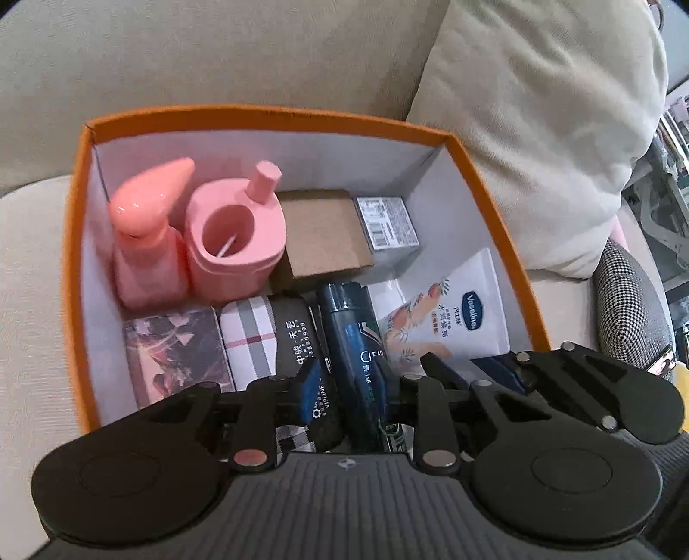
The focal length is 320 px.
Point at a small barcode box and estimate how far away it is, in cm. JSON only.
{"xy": [386, 221], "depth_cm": 21.4}
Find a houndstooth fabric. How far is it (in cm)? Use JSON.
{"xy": [624, 310], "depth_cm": 33.2}
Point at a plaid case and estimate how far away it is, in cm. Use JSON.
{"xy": [253, 340], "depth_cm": 16.8}
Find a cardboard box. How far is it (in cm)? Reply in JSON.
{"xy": [323, 233], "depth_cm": 18.6}
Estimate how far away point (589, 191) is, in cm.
28.4
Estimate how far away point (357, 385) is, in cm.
17.9
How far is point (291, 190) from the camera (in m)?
0.19
